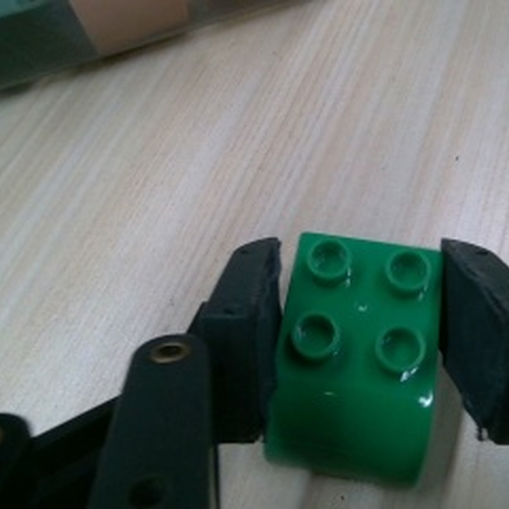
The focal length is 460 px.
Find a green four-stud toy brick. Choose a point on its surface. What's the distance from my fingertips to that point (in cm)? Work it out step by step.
Where the fingertips would meet: pixel (358, 285), depth ≈ 11.4 cm
Green four-stud toy brick: pixel (357, 355), depth ≈ 8.4 cm
Forward = object depth - fingertip depth = 8.4 - 11.4 = -3.0 cm
Right of the fingertips ≈ -0.3 cm
Down from the fingertips ≈ 1.1 cm
Straight-line distance = √(forward² + right² + down²) = √((-3.0)² + (-0.3)² + 1.1²) = 3.2 cm
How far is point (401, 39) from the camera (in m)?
0.156
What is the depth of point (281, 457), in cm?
8.8
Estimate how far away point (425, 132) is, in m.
0.138
